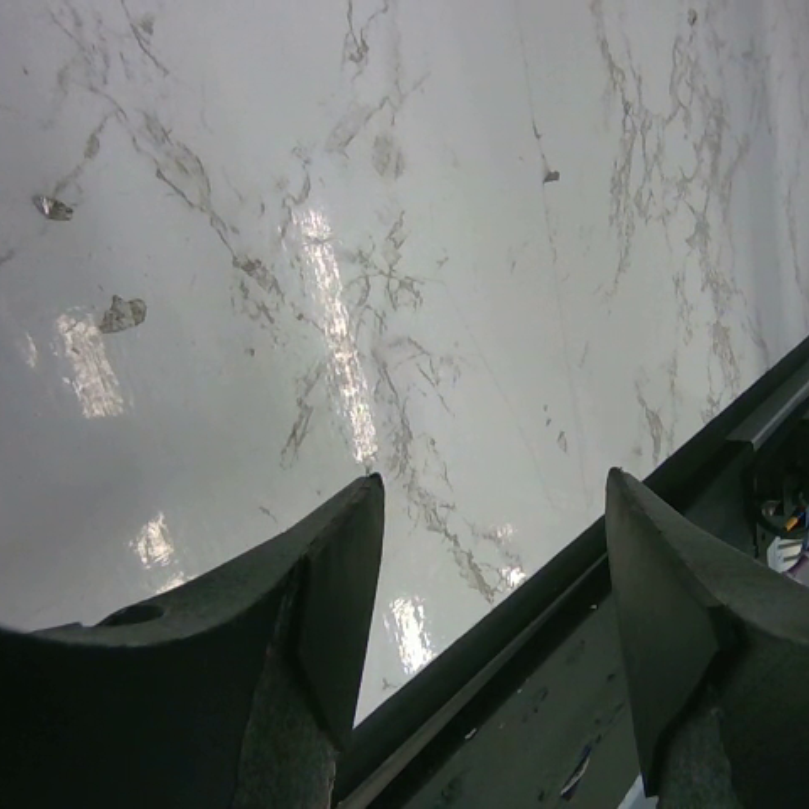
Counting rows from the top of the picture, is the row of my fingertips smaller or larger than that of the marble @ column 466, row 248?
larger
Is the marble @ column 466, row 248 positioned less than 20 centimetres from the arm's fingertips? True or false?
true
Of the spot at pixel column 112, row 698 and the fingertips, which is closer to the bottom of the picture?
the spot at pixel column 112, row 698
